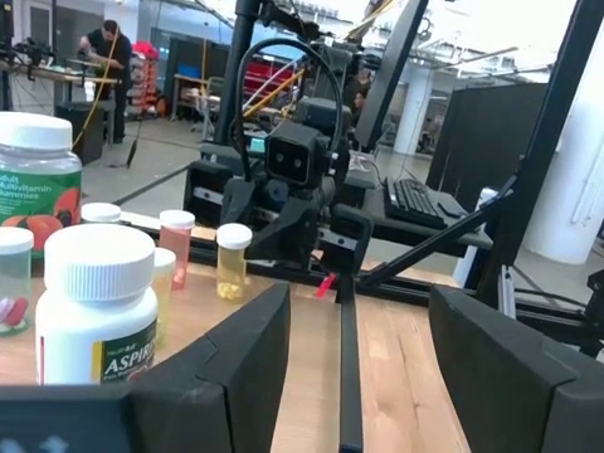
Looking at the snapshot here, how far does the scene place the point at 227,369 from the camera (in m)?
0.06

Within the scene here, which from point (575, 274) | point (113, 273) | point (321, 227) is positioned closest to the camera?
point (113, 273)

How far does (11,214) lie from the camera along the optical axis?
29.8 centimetres

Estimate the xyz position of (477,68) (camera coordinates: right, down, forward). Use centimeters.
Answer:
(208.1, -186.9, 470.5)

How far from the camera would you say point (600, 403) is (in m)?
0.05

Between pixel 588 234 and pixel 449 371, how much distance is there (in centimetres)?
457.5

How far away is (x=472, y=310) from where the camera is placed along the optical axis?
8.5 cm

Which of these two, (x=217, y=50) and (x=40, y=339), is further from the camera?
(x=217, y=50)

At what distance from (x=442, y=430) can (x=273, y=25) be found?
968 mm

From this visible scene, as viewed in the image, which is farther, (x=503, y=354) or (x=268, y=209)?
(x=268, y=209)

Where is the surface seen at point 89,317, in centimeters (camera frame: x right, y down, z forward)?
(-9.0, 3.9, 17.8)

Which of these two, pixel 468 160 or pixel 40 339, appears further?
pixel 468 160

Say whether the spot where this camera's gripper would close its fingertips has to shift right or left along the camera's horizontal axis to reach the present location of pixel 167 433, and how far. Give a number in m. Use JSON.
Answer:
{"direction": "left", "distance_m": 0.030}

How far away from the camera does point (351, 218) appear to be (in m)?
0.37

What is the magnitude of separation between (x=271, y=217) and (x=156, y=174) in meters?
4.02

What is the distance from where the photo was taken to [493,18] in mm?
4495

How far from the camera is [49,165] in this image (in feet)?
0.99

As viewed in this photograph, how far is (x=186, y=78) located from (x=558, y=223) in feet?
14.96

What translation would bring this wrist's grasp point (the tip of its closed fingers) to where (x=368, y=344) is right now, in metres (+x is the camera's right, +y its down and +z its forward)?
(0.080, 0.149, 0.473)

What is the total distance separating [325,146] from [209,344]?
321 millimetres

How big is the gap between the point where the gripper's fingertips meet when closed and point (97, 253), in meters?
0.12

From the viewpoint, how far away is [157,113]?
5.36 metres

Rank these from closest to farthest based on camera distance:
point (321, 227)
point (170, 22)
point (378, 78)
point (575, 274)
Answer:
point (321, 227) → point (378, 78) → point (575, 274) → point (170, 22)

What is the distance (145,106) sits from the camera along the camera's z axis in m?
5.19

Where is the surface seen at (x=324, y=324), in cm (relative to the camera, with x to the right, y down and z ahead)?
(1.9, 8.0, 33.2)

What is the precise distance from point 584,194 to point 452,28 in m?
2.39

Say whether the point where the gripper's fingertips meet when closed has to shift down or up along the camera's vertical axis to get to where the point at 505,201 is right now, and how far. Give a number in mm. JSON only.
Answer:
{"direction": "up", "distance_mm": 62}
